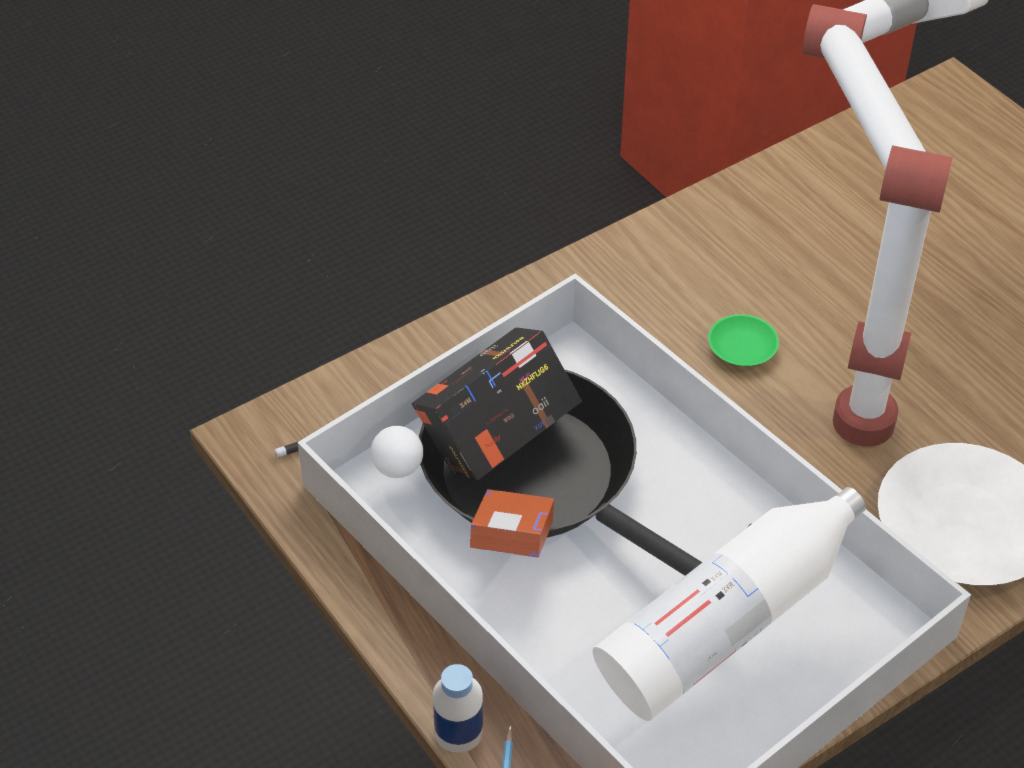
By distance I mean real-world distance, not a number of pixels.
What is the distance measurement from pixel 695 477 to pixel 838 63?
0.477 meters

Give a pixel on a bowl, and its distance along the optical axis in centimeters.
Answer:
(743, 340), 221.6 centimeters

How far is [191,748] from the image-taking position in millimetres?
2571

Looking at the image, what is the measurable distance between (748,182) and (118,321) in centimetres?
120.0

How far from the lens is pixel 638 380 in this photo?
217.3 centimetres

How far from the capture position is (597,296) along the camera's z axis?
2.164 metres

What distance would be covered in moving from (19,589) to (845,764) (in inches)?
47.82

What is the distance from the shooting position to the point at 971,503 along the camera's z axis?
2.053 m

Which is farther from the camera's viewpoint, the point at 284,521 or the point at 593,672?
the point at 284,521

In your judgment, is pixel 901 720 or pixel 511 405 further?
pixel 901 720

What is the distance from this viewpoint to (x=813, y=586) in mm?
1844

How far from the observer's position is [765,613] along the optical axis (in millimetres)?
1814

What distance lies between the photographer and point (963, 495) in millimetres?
2060

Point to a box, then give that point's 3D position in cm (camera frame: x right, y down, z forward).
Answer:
(512, 523), at (0.1, 14.3, 192.1)

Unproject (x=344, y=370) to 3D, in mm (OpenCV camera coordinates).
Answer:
(-196, -16, 2187)

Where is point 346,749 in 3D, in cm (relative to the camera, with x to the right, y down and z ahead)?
(-22.7, 50.2, 257.1)

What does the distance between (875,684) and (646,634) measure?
0.247m

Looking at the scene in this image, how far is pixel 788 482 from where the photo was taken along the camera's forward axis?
2038 mm

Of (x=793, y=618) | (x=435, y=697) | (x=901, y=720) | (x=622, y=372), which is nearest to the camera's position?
(x=435, y=697)
